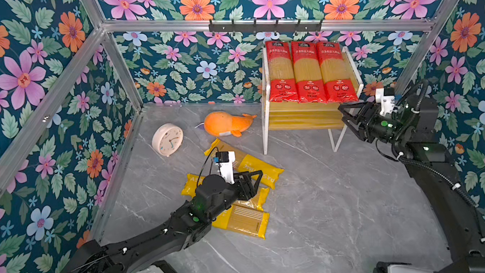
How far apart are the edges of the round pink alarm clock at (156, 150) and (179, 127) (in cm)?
12.6
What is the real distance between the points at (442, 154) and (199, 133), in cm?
84.7
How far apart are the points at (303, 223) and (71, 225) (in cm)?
75.2
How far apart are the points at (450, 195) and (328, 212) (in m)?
0.478
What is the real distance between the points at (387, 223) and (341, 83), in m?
0.504
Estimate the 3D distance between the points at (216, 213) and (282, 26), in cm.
66.7
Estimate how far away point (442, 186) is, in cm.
48.8
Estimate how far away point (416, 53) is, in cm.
102.8
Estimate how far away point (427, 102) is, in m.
0.572
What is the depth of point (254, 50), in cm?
104.7
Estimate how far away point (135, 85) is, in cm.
119.1
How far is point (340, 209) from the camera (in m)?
0.920
